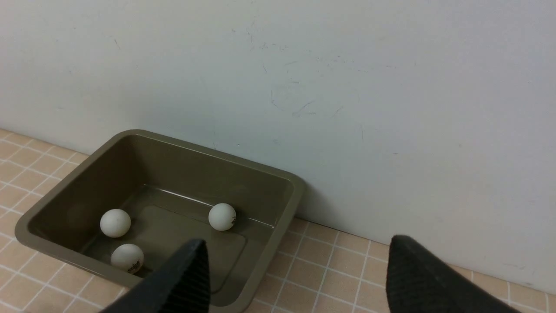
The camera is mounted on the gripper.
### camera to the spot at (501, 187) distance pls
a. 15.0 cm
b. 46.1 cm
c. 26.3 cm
b

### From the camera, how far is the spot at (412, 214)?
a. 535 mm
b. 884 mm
a

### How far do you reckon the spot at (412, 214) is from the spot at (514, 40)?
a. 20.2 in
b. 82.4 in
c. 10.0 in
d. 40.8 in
c

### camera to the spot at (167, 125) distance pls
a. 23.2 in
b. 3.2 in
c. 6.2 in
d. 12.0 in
a

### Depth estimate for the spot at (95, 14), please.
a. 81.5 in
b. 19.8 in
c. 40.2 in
b

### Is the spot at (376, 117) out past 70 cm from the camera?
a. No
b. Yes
a

